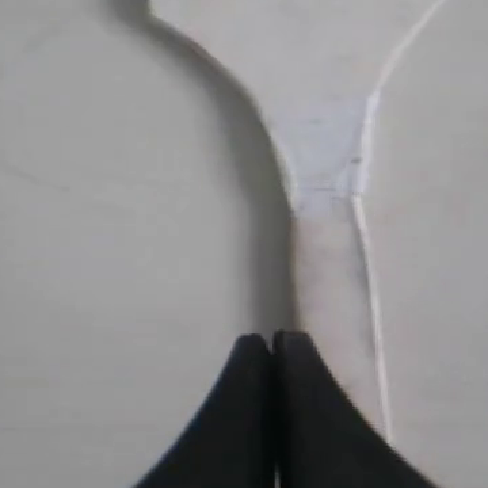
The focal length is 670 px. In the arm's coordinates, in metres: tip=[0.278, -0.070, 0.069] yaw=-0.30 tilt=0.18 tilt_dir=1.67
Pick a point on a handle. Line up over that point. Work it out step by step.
Handle: at (336, 302)
Where the gripper would land: (287, 260)
Gap right in the picture ≈ 0.014 m
Gap up in the picture ≈ -0.012 m
Picture right, in the arm's axes = (cos(yaw), sin(yaw)) = (cos(-0.30), sin(-0.30)) = (0.955, -0.296)
Picture up, in the arm's axes = (-sin(yaw), cos(yaw)) = (0.296, 0.955)
Move = gap right × picture right + gap up × picture up = 0.014 × (0.955, -0.296) + (-0.012) × (0.296, 0.955) = (0.010, -0.016) m
Target = tip + move = (0.278, -0.070) + (0.010, -0.016) = (0.288, -0.086) m
Distance to move = √(0.010² + (-0.016)²) = 0.019 m
Lined up to begin with (within 0.02 m)? 0.019 < 0.02, so yes
